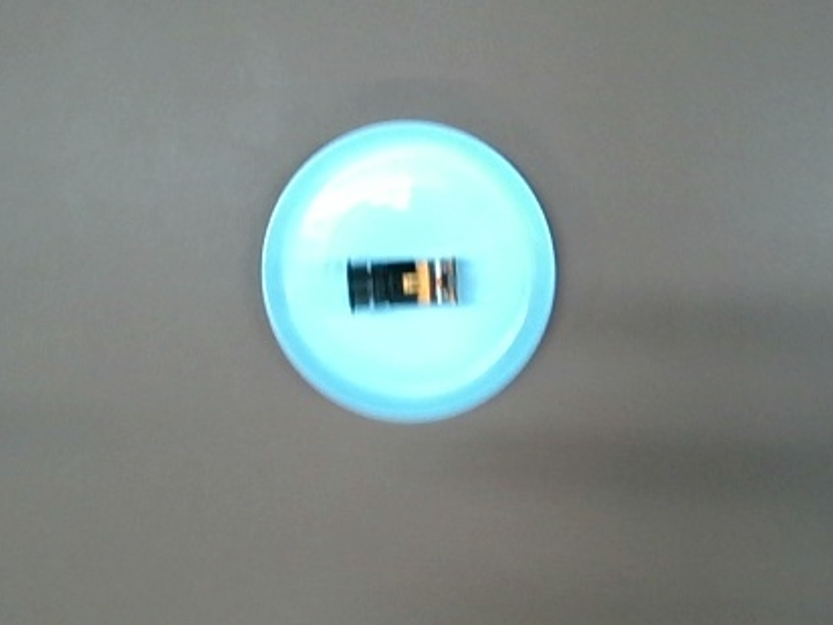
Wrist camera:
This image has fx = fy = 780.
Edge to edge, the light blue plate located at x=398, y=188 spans 0.18 m.
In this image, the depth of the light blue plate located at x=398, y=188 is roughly 0.49 m.
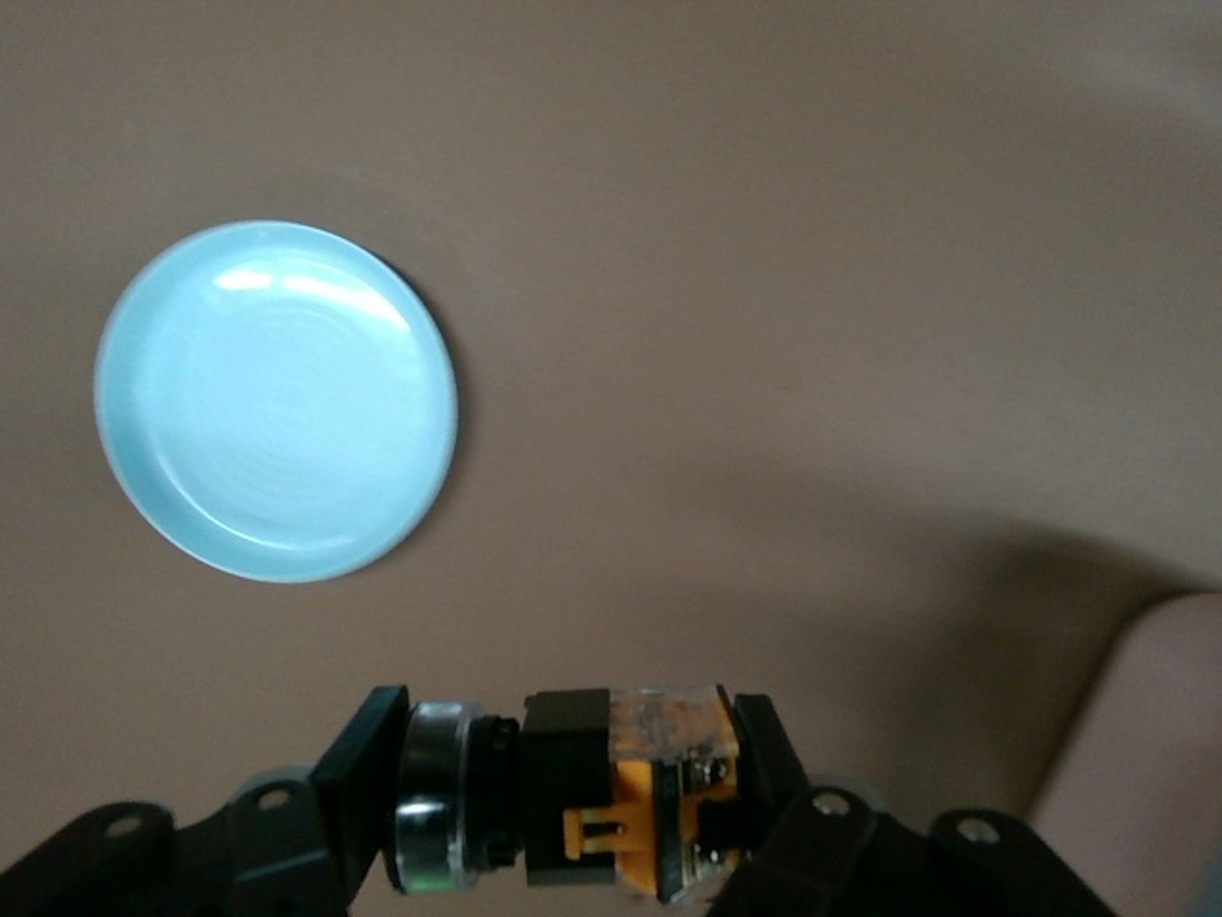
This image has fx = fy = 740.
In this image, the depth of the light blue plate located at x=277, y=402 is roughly 0.39 m.
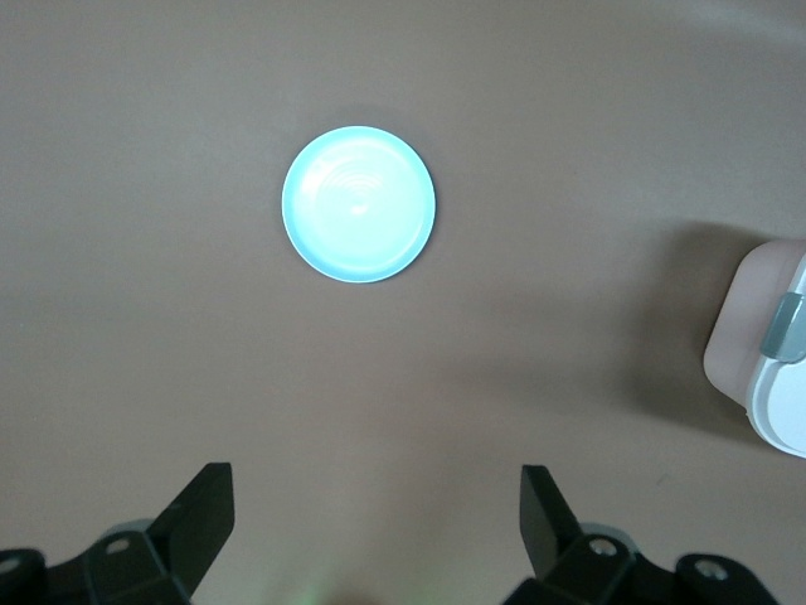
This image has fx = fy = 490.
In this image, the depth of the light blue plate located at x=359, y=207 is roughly 0.60 m.
